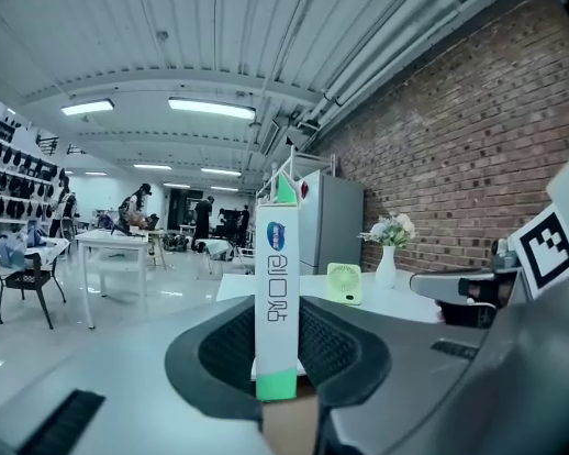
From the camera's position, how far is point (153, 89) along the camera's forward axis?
1.534 metres

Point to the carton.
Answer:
(276, 292)

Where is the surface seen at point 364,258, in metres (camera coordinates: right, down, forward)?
(0.801, 0.322, 1.598)

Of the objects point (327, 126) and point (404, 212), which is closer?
point (404, 212)

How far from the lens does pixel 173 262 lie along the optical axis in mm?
3153

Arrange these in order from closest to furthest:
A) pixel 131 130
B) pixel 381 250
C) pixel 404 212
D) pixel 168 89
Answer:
pixel 404 212 < pixel 381 250 < pixel 168 89 < pixel 131 130

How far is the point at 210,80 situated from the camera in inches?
56.97

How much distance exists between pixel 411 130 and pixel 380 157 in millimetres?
385

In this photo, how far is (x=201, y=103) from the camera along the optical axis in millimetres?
1623

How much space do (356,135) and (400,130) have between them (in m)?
0.608

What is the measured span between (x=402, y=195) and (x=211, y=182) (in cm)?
419.1

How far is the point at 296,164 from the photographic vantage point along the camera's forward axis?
201.9cm

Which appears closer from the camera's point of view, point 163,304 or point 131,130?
point 163,304

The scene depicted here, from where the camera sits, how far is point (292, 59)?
1.345m

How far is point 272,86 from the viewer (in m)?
1.666

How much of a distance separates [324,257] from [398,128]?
133.3cm

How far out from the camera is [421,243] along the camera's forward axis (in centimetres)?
105.0

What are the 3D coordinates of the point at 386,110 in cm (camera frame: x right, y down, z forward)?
(100.9, -110.6, 125.3)
